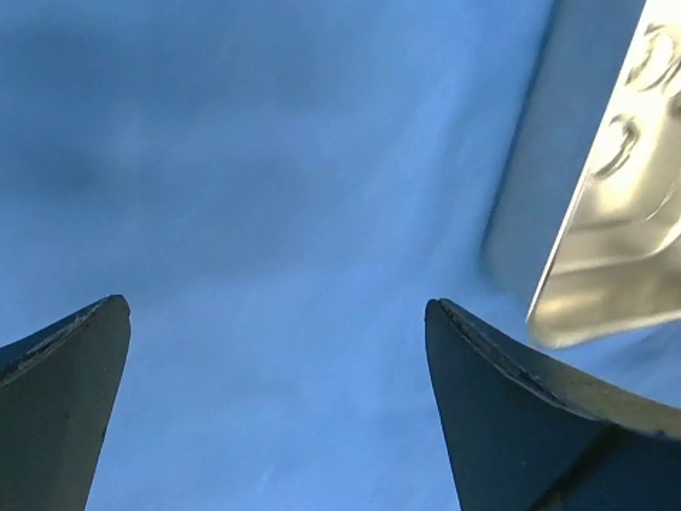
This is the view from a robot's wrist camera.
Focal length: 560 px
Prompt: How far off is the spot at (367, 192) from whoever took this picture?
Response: 22.5cm

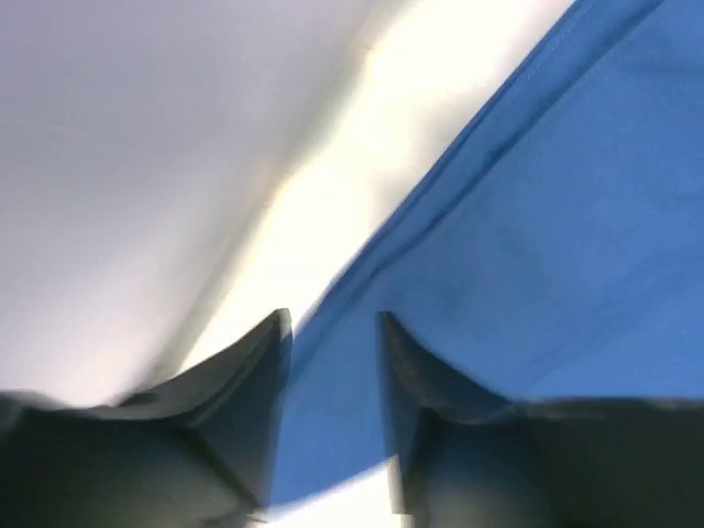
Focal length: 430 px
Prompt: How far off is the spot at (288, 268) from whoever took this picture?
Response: 35.0cm

